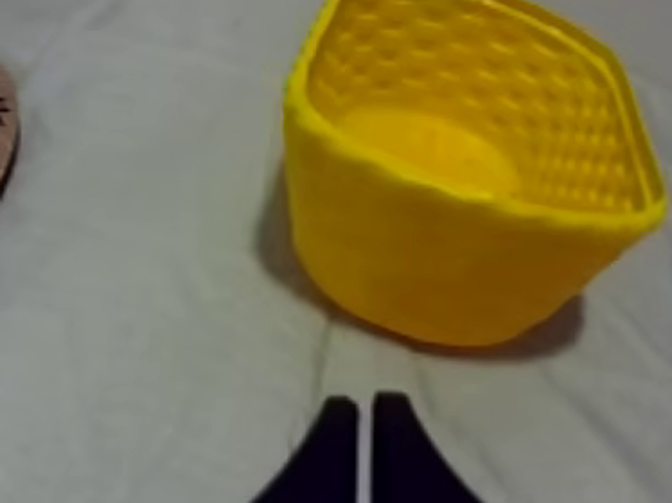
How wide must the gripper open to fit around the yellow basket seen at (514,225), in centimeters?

15.5 centimeters

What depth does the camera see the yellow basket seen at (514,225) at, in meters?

0.268 meters

